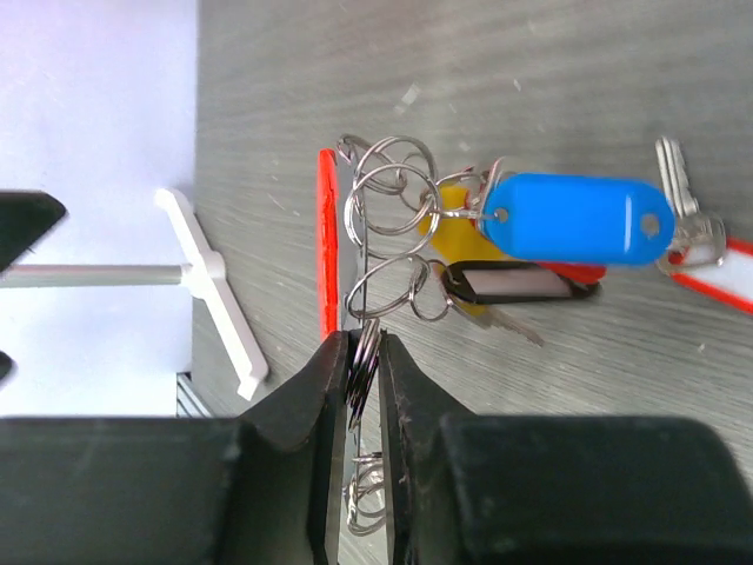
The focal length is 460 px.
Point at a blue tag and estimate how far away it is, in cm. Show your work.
Position in the image: (610, 205)
Endpoints: (574, 263), (579, 177)
Span in pixels = sqrt((579 - 574)^2 + (263 - 177)^2) = 86 px
Physical span: about 2.9 cm
Depth = focal length * physical span / span in pixels = 460 * 2.9 / 86 = 15.5 cm
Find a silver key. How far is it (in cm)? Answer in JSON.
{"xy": [699, 228], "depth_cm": 17.3}
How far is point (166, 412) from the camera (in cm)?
75.4
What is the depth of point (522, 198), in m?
0.16
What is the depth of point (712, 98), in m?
0.17
